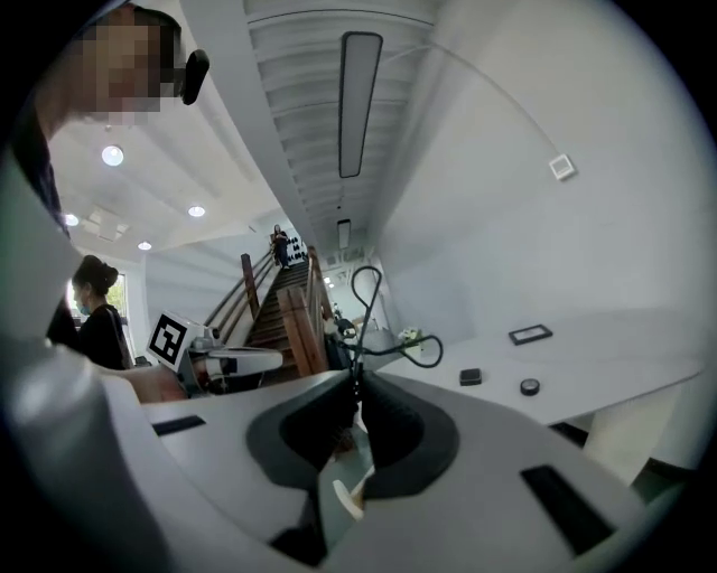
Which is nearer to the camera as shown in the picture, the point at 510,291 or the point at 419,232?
the point at 510,291

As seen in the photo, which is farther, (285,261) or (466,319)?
(285,261)

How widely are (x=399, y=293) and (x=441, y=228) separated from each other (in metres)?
1.637

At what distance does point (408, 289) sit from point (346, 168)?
172.7 centimetres

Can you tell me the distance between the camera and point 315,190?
79.86 inches

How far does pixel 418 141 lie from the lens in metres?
1.152

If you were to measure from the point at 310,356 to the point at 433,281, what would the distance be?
4.451ft

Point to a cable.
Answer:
(387, 349)

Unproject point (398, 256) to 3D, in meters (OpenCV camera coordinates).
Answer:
(0.557, -0.419, 2.438)

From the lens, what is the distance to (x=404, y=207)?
1.797 metres

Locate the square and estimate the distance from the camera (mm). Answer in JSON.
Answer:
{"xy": [471, 377], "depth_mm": 418}

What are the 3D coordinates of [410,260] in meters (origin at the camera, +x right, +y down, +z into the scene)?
(0.633, -0.316, 2.072)

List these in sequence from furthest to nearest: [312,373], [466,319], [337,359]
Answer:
1. [337,359]
2. [466,319]
3. [312,373]

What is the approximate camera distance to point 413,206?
1.613 m

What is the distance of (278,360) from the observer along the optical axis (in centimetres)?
20.8

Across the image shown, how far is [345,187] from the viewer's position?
7.064 ft

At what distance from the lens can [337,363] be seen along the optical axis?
2.155 m

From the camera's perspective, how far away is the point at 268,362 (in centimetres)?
20.0

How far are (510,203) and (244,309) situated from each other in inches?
129.45
